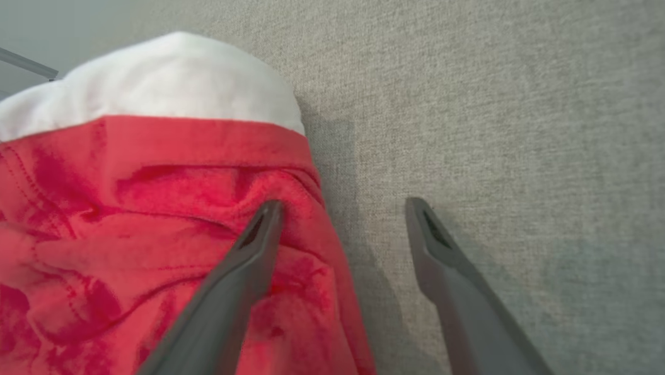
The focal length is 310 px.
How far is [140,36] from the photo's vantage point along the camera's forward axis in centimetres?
27.1

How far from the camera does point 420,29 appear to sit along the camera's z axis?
0.126 m

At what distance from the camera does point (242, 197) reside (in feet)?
0.365

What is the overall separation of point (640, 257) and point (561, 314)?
26 millimetres

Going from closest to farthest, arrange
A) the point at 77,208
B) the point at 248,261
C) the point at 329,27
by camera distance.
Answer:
1. the point at 248,261
2. the point at 77,208
3. the point at 329,27

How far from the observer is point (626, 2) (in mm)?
92

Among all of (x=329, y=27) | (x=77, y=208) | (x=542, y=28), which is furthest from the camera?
(x=329, y=27)

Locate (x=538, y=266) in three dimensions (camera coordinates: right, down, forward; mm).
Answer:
(62, 24, 93)

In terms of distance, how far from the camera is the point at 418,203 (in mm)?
99

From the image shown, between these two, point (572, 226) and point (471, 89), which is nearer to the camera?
point (572, 226)

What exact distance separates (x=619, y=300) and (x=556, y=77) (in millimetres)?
68

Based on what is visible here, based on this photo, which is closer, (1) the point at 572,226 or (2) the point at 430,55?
(1) the point at 572,226

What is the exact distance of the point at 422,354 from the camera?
10.7 cm

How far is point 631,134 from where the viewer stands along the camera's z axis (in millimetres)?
86

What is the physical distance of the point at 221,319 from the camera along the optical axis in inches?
2.61

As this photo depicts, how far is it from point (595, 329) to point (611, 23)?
0.092m

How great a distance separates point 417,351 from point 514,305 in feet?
0.116

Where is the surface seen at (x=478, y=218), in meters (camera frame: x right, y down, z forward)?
(0.049, 0.010, 0.103)

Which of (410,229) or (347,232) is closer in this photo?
(410,229)

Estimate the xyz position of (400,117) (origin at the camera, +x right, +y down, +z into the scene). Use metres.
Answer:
(0.027, -0.028, 0.123)

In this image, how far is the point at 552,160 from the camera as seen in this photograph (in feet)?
0.313

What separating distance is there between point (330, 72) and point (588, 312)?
130 millimetres
